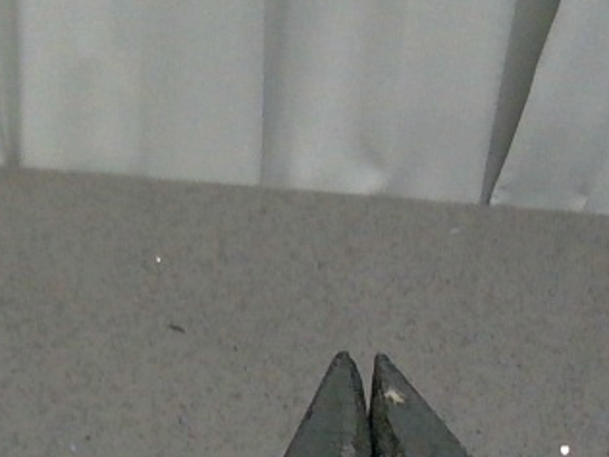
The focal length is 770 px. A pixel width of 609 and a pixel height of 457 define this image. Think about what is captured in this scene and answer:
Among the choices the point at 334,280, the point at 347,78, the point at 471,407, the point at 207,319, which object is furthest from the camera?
the point at 347,78

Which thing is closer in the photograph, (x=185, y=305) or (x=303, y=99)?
(x=185, y=305)

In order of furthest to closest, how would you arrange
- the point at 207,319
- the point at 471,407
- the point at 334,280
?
1. the point at 334,280
2. the point at 207,319
3. the point at 471,407

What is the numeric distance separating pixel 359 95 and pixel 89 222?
0.230 metres

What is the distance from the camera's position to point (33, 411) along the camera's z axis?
16.97 inches

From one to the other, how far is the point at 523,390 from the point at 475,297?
8.9cm

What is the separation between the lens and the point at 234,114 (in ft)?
1.989

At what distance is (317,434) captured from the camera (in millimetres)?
81

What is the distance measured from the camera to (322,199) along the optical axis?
638 millimetres

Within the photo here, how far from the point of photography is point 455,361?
0.495 metres

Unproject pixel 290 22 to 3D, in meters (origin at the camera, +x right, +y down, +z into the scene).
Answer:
(-0.011, -0.154, 0.573)

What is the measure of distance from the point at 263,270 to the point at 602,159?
0.970 feet

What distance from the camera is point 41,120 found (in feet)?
2.031

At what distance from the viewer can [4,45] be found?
0.593 metres

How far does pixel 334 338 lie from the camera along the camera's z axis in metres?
0.502

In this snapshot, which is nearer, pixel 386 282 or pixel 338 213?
pixel 386 282

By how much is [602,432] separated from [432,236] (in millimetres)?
204

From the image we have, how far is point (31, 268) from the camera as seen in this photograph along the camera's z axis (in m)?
0.533

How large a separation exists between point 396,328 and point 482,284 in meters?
0.088

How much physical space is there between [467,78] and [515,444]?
273 millimetres

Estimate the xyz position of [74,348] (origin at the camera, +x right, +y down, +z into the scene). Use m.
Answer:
(-0.144, 0.074, 0.475)

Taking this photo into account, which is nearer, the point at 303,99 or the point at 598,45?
the point at 598,45

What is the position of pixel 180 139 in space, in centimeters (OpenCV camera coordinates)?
(-10.1, -7.2, 62.2)
